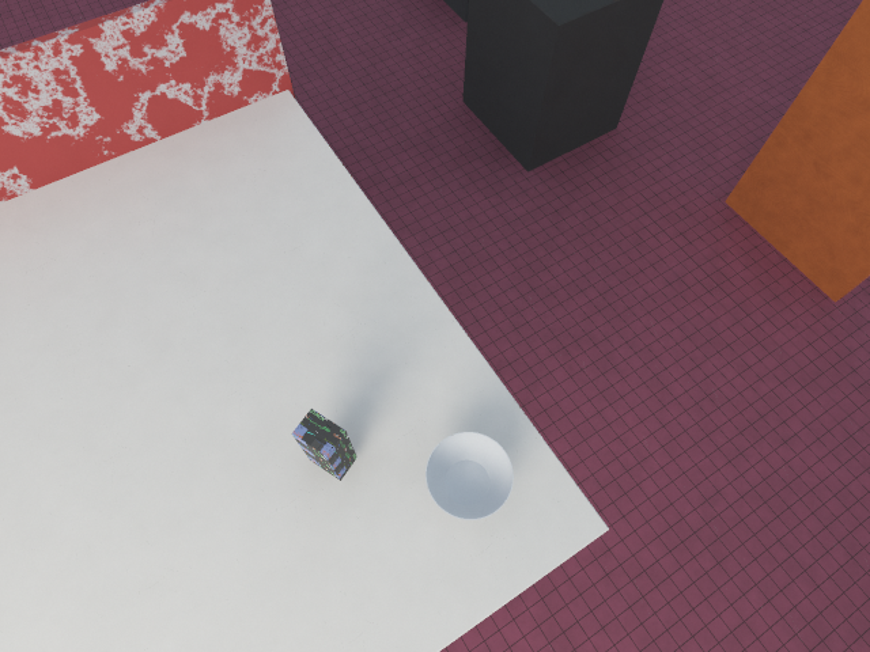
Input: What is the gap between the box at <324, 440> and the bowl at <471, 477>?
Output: around 10.9 cm
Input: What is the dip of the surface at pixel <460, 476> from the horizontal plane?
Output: around 0°
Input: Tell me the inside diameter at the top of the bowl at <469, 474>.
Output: around 12.2 cm
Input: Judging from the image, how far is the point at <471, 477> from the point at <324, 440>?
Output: around 23.9 cm
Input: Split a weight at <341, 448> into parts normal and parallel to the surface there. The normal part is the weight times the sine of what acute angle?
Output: around 1°
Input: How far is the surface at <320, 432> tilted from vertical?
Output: around 90°
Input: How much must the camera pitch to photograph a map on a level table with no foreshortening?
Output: around 28°
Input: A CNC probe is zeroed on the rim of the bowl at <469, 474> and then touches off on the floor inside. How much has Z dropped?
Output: around 5.0 cm
